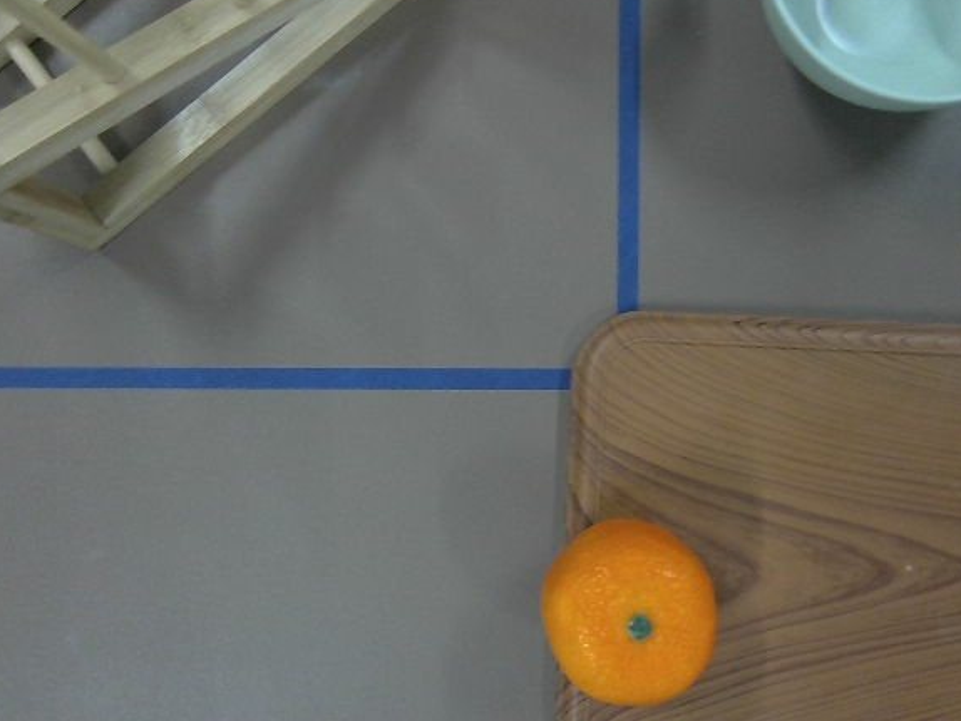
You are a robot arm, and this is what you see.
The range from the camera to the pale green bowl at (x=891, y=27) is 35.5cm.
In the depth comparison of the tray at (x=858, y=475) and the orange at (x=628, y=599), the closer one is the orange.
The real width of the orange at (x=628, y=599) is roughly 6.6cm.
